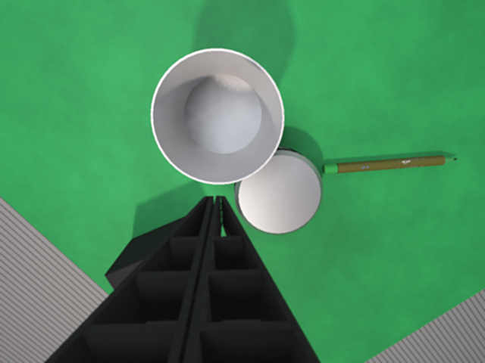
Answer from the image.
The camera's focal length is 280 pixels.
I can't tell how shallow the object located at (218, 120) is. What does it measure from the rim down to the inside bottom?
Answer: approx. 3.9 inches
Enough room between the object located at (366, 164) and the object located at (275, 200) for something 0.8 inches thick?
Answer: no
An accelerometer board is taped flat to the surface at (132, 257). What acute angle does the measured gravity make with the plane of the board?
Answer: approx. 0°
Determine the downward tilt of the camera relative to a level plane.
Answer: approx. 75°
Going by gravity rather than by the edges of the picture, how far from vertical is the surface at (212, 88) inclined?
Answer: approx. 90°
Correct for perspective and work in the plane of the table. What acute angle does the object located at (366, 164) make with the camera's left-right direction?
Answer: approx. 4°
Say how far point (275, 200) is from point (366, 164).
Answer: approx. 4.0 inches
